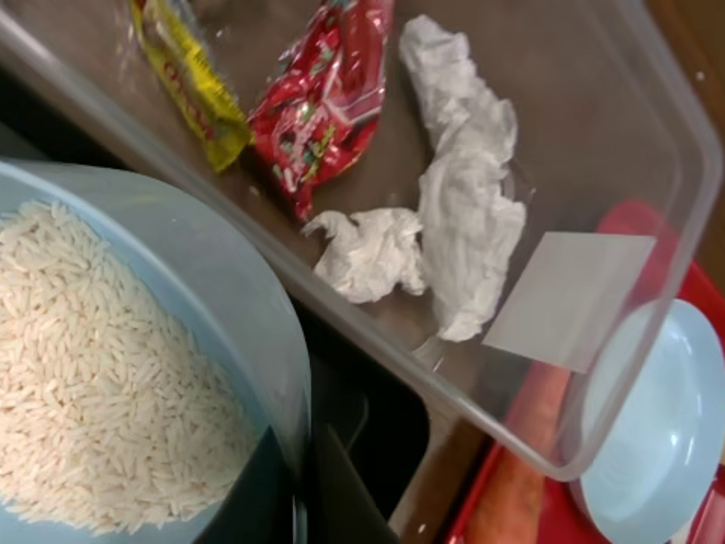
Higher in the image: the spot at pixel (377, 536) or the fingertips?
the fingertips
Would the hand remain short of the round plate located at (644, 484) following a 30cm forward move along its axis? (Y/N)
N
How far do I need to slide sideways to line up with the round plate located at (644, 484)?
right 27cm
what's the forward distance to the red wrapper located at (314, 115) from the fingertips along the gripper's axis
17cm
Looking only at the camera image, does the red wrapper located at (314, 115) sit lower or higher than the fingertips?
higher
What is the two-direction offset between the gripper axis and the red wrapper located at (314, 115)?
right 1cm / up 4cm
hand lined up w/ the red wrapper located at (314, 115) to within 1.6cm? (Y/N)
N
